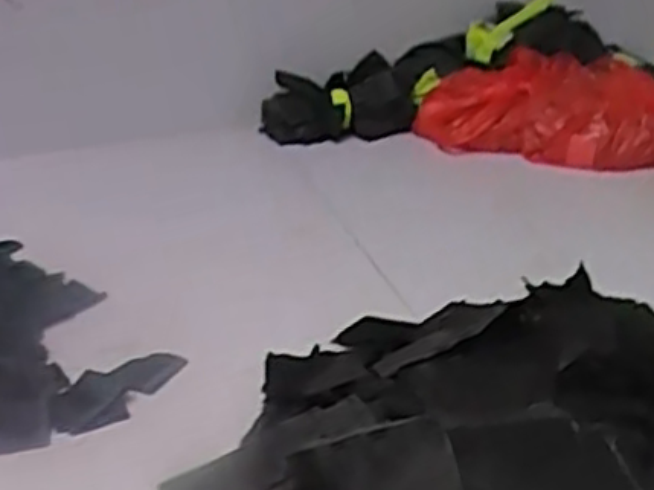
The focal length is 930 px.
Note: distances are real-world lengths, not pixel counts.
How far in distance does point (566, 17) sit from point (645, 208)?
1.129 feet

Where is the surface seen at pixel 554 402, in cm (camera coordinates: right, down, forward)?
(13.7, 9.5, 55.9)

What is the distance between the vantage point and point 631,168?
3.779ft

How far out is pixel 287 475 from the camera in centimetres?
56.5

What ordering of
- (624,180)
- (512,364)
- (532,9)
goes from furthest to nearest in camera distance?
1. (532,9)
2. (624,180)
3. (512,364)

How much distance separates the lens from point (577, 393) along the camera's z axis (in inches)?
22.31

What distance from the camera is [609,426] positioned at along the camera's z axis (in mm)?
541

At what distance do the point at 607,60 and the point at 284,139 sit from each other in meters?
0.465

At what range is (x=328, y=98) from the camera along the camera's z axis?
1330 millimetres

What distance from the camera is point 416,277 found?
150.6 cm

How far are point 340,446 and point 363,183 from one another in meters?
0.931

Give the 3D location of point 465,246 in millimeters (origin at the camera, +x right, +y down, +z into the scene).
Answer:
(218, 3, 1468)

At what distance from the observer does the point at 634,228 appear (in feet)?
3.877

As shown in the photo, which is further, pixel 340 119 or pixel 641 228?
pixel 340 119

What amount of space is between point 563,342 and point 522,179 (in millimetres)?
715

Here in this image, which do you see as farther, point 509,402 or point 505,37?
point 505,37

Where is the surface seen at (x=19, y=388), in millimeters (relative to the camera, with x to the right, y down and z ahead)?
(-241, 112, 726)

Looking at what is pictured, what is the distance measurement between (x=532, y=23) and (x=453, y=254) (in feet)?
1.217

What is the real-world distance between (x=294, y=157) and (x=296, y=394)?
0.787 m

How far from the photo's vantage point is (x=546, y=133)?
3.974 ft

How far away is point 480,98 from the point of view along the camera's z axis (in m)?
1.271

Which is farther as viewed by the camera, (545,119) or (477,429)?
(545,119)

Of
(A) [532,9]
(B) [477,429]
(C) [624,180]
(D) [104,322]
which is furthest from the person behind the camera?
(A) [532,9]
